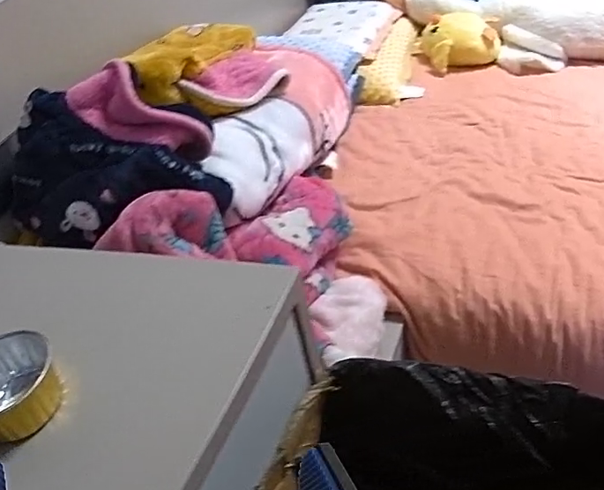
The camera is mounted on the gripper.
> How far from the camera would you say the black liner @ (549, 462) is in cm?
36.8 centimeters.
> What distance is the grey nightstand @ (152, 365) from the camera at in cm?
33.5 centimeters.
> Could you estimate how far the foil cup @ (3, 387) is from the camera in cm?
34.0 centimeters.
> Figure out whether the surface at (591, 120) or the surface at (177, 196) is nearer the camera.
The surface at (177, 196).
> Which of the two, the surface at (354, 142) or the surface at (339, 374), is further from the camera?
The surface at (354, 142).
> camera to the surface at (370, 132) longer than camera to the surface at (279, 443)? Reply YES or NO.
YES.
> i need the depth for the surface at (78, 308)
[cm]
39.6 centimeters.
